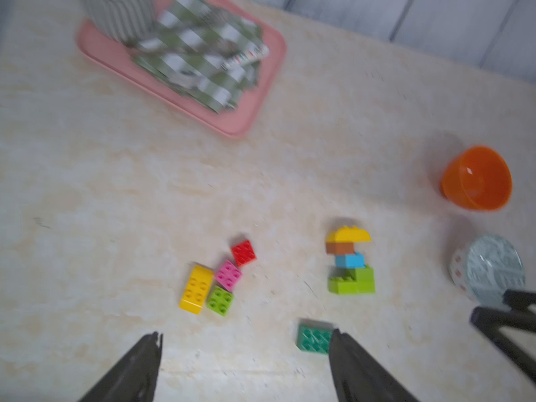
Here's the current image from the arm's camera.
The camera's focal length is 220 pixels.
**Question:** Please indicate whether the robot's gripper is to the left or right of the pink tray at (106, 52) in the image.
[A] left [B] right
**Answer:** [B] right

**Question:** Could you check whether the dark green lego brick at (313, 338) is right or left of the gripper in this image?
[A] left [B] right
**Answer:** [B] right

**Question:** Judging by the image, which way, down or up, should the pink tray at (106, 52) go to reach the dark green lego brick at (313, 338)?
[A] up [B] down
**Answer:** [B] down

